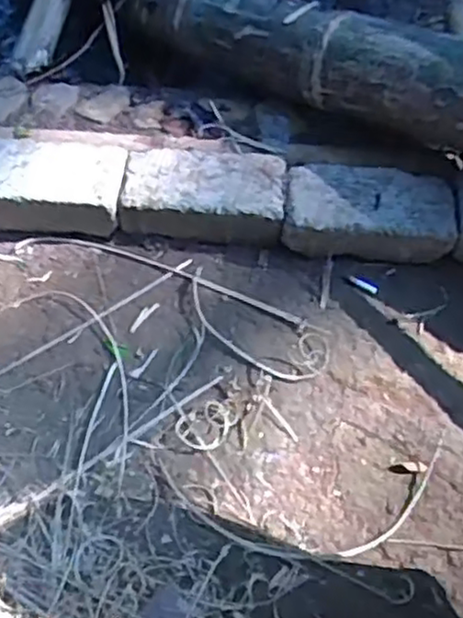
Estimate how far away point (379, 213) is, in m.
0.852
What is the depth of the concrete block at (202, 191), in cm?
90.8
